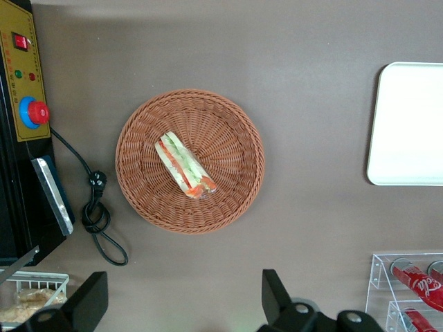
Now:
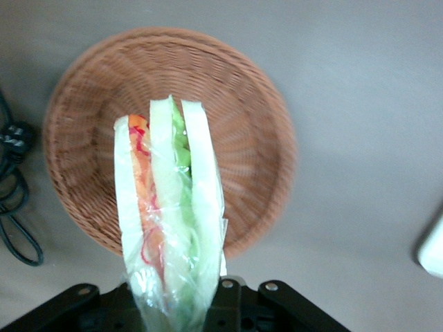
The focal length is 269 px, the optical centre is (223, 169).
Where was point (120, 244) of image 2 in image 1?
[176, 224]
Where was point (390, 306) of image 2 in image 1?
[365, 218]
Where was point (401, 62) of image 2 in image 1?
[302, 66]
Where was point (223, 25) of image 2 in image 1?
[196, 79]
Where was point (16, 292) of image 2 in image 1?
[116, 289]
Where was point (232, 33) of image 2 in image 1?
[203, 82]
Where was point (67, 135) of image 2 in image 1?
[128, 168]
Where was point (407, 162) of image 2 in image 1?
[331, 120]
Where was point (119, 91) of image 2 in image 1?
[149, 134]
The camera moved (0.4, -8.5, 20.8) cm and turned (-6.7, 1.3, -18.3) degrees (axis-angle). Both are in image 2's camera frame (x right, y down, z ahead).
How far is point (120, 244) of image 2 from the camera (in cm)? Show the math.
Match in image 1: (176, 224)
Lens distortion: small
With the camera's turn undone = (176, 224) rotated by (6.7, -1.3, 18.3) degrees = (161, 174)
Disparity in y = 174 - 244 = -70 px
Pixels from centre = 174 - 169 = 5 px
Depth = (focal length * move down - pixels from centre * move ahead) / disparity = (269 * (-8.5) - 5 * 20.8) / (-70) = (-2286.5 - 104) / (-70) = -2390.5 / (-70) = 34.1 cm
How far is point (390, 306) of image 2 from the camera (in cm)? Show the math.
Match in image 1: (365, 218)
Lens distortion: small
With the camera's turn undone = (365, 218) rotated by (6.7, -1.3, 18.3) degrees = (337, 226)
Disparity in y = 226 - 306 = -80 px
Pixels from centre = 226 - 169 = 57 px
Depth = (focal length * move down - pixels from centre * move ahead) / disparity = (269 * (-8.5) - 57 * 20.8) / (-80) = (-2286.5 - 1185.6) / (-80) = -3472.1 / (-80) = 43.4 cm
